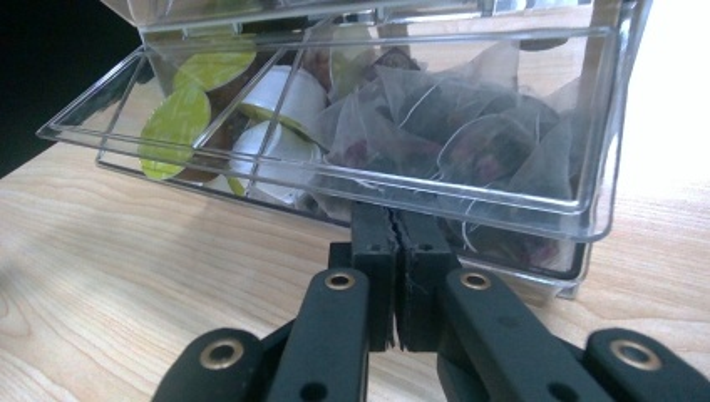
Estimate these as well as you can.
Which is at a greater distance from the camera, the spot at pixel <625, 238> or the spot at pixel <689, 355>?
The spot at pixel <625, 238>

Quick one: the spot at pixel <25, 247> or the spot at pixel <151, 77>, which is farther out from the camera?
The spot at pixel <25, 247>

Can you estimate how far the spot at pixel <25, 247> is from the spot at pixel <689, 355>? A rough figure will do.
About 46 centimeters

